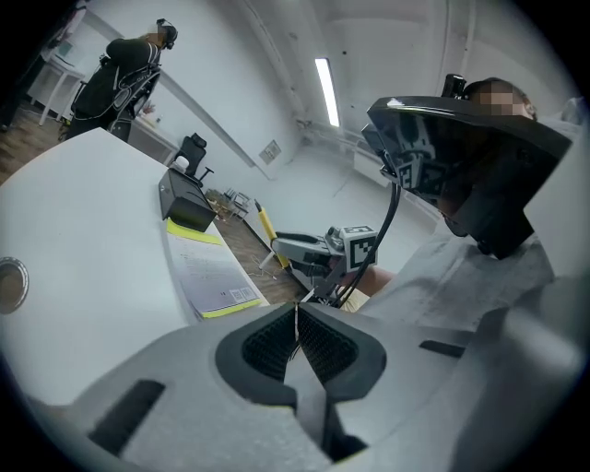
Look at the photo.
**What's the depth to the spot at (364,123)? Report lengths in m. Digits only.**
2.056

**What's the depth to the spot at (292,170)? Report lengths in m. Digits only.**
3.510

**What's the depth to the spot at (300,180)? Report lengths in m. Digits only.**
3.381

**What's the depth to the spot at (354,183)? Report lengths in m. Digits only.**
2.951

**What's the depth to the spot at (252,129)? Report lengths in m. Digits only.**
2.440

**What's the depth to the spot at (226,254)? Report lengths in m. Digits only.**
0.390

